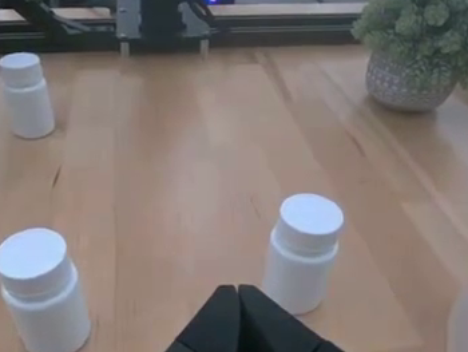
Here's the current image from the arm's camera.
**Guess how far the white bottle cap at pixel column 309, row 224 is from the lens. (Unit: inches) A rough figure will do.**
9

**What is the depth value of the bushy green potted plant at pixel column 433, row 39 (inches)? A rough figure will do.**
16

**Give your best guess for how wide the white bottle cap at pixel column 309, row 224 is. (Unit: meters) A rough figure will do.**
0.03

